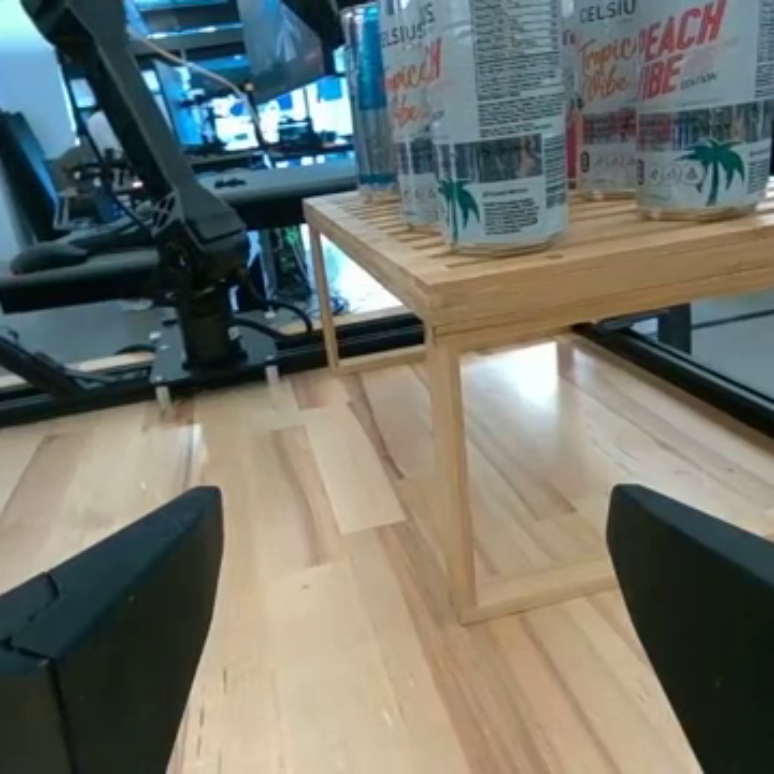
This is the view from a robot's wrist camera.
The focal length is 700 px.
distance from fingertips to the white can lettered CELSIUS at pixel (x=609, y=84): 348 mm
